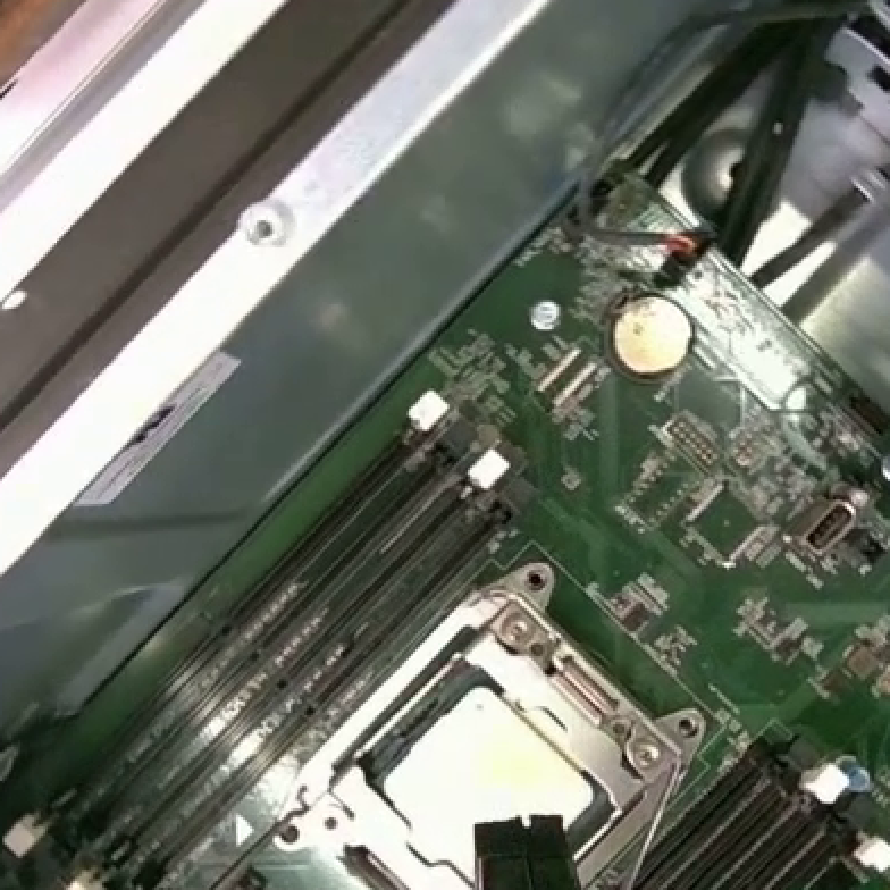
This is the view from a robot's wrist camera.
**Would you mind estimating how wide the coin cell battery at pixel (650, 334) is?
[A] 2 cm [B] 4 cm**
A

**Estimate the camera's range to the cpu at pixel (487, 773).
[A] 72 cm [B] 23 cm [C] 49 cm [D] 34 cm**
B

